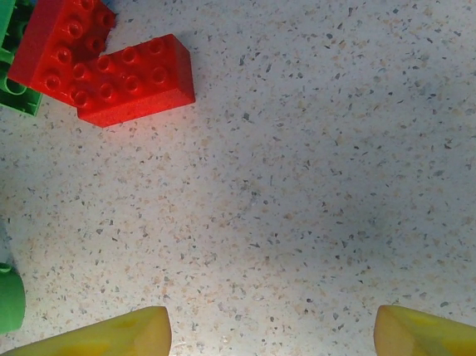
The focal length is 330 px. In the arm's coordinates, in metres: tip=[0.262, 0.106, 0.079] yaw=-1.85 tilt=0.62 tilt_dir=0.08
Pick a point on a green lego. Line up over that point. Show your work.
Green lego: pixel (17, 97)
Where the gripper would land: (306, 288)
Offset right in the image ≈ -0.176 m
Offset up in the image ≈ 0.115 m
Image right, in the arm's axes = (cos(yaw), sin(yaw)) = (cos(-1.85), sin(-1.85)) = (-0.276, -0.961)
Image up, in the arm's axes = (-sin(yaw), cos(yaw)) = (0.961, -0.276)
Move = offset right * image right + offset up * image up = -0.176 * (-0.276, -0.961) + 0.115 * (0.961, -0.276) = (0.159, 0.137) m
Goal = tip + move = (0.262, 0.106) + (0.159, 0.137) = (0.421, 0.243) m
Distance to move = sqrt(0.159^2 + 0.137^2) = 0.210 m
Lined up before moving (within 0.02 m)? 0.210 >= 0.02, so no
